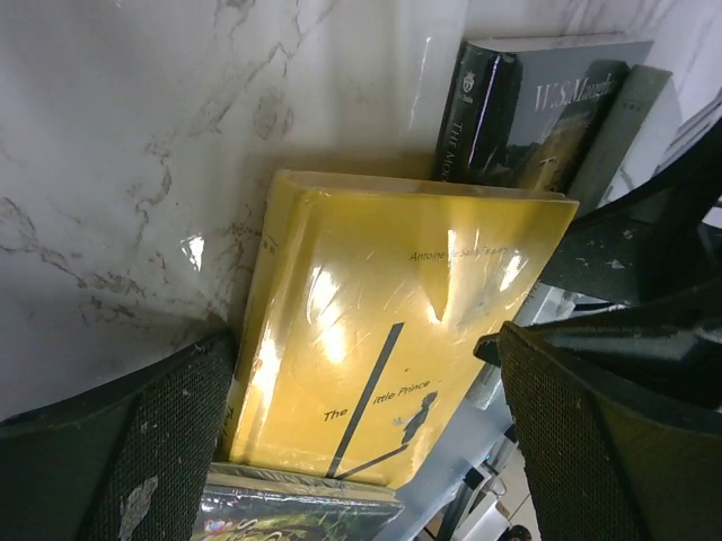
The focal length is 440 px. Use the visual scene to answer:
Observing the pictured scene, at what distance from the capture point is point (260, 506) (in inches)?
6.33

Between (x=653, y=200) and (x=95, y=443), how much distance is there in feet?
0.704

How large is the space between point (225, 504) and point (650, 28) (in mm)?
331

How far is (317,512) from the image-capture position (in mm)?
194

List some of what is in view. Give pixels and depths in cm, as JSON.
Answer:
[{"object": "black book", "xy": [530, 107], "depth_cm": 17.2}]

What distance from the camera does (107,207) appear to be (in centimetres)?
9.8

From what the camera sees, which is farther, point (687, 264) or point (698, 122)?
point (698, 122)

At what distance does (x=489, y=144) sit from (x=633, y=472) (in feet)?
0.413

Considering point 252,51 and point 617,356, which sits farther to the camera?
point 617,356

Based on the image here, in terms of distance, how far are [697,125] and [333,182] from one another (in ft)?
1.946

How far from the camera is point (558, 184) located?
236 mm

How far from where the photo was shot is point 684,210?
18.8cm

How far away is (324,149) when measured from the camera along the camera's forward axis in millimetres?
134

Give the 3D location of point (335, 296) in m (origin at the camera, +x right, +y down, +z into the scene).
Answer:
(-0.010, 0.008, 0.140)

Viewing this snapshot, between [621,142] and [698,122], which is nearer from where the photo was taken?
[621,142]

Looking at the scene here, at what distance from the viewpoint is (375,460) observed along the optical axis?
0.234 m

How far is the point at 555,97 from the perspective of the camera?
182mm

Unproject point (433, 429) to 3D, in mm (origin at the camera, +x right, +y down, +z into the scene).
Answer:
(39, 94, 262)
